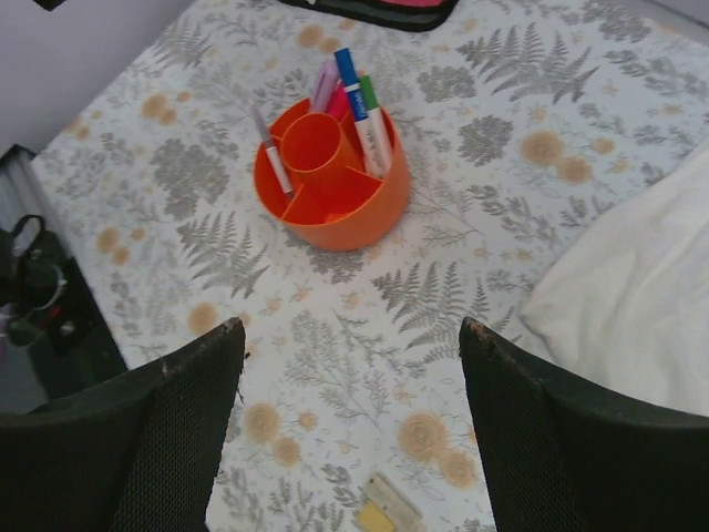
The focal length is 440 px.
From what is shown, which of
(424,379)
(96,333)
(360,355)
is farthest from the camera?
(96,333)

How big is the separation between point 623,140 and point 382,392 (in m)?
0.34

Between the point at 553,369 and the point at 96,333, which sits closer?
the point at 553,369

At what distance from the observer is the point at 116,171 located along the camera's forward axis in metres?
0.65

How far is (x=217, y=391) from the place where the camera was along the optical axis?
120 mm

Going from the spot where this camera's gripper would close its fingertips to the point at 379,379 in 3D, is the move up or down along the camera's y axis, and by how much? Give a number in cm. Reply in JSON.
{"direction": "down", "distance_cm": 9.0}

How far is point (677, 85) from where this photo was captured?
0.42 m

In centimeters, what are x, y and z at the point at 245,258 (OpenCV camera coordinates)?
(-13.3, -1.5, 52.9)

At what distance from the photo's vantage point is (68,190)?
0.67m

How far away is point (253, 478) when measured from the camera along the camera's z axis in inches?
17.63

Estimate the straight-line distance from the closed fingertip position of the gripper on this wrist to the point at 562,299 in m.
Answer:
0.29

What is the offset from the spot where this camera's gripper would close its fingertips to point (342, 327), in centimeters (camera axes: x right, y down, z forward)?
(-1.1, 4.1, 31.5)

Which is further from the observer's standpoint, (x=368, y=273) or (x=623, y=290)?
(x=368, y=273)

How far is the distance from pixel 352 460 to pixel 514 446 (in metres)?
0.36

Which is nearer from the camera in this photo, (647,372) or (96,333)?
(647,372)

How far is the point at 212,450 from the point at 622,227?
0.40 m

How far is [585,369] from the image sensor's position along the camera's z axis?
36.1 cm

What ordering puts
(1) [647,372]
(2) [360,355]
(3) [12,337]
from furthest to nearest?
(3) [12,337], (2) [360,355], (1) [647,372]

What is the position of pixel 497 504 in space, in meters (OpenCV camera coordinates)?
(0.036, 0.059, 0.109)

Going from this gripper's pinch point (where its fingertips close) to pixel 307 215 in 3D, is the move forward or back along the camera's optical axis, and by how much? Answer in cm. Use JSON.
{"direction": "forward", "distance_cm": 28.4}

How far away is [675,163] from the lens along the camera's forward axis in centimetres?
40.5

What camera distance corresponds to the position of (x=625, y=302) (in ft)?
1.16

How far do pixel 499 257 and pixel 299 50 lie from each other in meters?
0.40

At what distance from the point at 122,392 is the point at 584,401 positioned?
0.09 meters

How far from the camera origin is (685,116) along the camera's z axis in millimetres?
414

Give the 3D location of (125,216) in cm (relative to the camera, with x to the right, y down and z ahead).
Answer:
(-32.6, -7.7, 61.6)

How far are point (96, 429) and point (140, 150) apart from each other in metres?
0.68
